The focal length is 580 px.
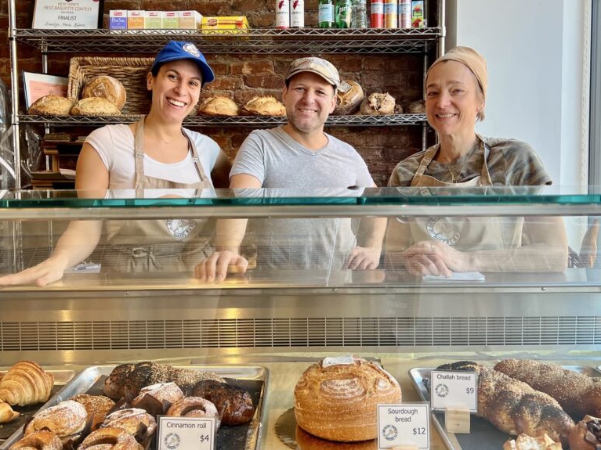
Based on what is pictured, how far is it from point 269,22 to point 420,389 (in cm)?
325

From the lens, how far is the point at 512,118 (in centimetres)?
363

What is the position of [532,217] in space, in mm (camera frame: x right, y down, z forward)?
(466, -16, 1160)

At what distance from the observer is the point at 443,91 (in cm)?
201

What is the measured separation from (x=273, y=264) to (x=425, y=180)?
900mm

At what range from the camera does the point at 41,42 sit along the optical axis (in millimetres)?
3861

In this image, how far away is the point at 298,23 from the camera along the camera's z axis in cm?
364

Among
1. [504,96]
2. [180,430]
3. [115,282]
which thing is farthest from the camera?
[504,96]

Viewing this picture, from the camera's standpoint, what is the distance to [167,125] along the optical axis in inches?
91.7

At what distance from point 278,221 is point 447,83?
99 cm

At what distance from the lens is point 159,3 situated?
13.0ft

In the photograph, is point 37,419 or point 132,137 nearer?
point 37,419

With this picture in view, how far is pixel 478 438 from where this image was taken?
115 centimetres

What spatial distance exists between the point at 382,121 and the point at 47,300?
272 cm

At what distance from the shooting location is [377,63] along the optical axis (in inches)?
158

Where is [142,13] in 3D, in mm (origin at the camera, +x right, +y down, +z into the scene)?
(-986, -1318, 3590)

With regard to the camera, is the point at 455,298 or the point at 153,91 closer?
the point at 455,298

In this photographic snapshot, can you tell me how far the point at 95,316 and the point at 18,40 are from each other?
315 centimetres

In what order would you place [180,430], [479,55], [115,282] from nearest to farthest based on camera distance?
[180,430]
[115,282]
[479,55]

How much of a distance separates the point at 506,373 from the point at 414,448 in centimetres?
36

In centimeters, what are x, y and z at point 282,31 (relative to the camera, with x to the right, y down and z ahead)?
(-11, -121, 362)

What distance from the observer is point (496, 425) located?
1181mm

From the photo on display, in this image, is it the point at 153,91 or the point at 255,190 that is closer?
the point at 255,190
